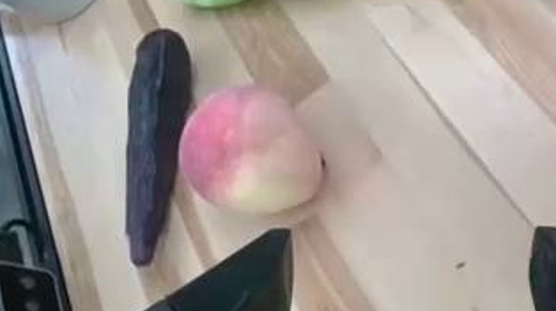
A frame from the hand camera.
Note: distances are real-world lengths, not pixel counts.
Prompt: So how far is point x=455, y=276 from point x=365, y=197?
Response: 7.2 cm

Prompt: Guess how far point x=455, y=276 is from the lens.
Response: 29.3 cm

Prompt: what is distance of point x=266, y=110 to the camera
Response: 31.6 cm

Prompt: I want to know how far point x=369, y=202 is from the camera.
Response: 33.4 cm

Prompt: how far away is point x=369, y=202 from point x=370, y=248
Response: 2.8 cm

Prompt: Please report the distance between the lens and point x=370, y=248.
Response: 32.2 cm

